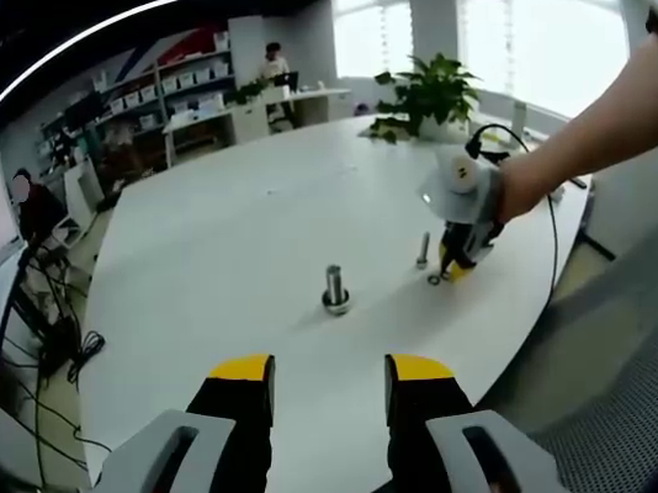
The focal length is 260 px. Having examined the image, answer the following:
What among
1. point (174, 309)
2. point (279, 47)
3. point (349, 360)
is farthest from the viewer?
point (279, 47)

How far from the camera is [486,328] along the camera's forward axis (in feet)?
0.919

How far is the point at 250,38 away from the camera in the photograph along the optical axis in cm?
381.1

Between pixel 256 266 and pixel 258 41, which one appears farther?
pixel 258 41

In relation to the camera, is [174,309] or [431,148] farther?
[431,148]

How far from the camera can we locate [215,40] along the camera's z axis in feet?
11.468

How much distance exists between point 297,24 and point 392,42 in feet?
8.879

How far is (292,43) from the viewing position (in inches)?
166.51

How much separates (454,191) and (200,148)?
451.0 centimetres

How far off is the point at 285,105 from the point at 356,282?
4.364 m

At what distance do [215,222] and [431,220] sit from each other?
1.482 feet

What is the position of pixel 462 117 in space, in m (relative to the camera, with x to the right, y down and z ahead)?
(0.530, -0.505, 0.843)

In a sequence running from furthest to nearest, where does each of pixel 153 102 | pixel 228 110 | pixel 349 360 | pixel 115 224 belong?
pixel 153 102
pixel 228 110
pixel 115 224
pixel 349 360

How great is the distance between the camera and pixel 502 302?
306 millimetres

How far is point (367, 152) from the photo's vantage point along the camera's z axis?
81.2 cm

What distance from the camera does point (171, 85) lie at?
3.529 metres

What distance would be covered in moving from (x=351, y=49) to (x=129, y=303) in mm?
4328

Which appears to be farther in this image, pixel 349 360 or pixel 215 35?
pixel 215 35

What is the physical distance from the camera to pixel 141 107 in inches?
136.24

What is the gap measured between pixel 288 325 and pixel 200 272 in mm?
197

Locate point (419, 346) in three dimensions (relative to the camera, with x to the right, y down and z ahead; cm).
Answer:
(10.6, 11.7, 27.6)

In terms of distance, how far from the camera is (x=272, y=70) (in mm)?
3453

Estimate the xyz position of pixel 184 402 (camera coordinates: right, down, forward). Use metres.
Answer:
(-0.166, 0.181, 0.228)
